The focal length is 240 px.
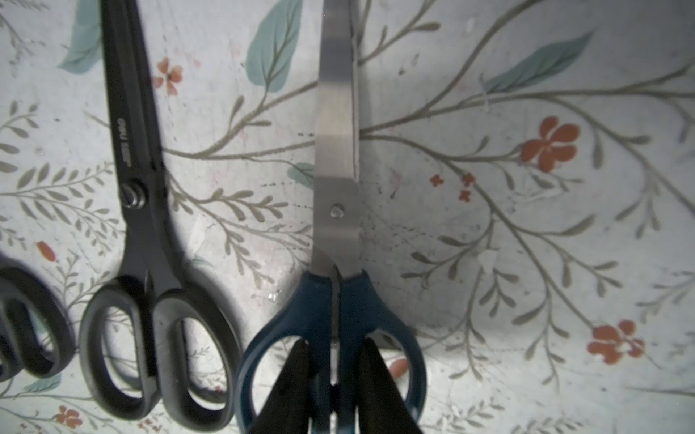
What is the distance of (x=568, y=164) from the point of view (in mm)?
77

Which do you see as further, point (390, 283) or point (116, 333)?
point (116, 333)

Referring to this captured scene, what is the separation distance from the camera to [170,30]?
7.8 centimetres

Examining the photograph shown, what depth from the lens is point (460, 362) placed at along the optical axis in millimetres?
99

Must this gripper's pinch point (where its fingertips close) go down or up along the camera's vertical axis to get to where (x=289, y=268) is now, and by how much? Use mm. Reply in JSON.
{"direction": "up", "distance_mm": 31}

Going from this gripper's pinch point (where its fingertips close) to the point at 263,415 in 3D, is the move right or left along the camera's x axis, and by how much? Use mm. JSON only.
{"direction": "left", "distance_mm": 22}

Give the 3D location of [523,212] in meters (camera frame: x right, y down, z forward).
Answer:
(0.063, 0.000, 0.082)

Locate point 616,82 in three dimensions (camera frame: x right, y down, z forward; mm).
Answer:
(81, -35, 70)

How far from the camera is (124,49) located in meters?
0.079

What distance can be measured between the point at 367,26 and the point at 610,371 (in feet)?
0.481

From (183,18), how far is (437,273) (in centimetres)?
11.7

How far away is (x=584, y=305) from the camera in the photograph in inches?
3.47

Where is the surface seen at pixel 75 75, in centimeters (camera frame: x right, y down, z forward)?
(-9.1, -4.5, 8.5)

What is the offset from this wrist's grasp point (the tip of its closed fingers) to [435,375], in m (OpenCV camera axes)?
(0.036, 0.013, 0.008)

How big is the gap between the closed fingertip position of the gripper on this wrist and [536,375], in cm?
7.6

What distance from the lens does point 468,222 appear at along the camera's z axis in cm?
8.5

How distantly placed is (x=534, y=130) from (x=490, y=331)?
0.228 feet

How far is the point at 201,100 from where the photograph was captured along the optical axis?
8.3 centimetres

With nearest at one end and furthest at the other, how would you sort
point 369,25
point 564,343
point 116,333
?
point 369,25, point 564,343, point 116,333

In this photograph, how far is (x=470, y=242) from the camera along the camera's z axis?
0.086m

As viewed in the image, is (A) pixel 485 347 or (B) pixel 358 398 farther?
(A) pixel 485 347

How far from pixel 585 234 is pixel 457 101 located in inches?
2.41

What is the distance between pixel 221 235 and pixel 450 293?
3.56 inches

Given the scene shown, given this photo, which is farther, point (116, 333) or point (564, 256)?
point (116, 333)

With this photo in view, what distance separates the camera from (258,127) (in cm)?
8.3

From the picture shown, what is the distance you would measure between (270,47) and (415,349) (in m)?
0.109

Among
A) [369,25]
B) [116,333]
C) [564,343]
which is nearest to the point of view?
[369,25]
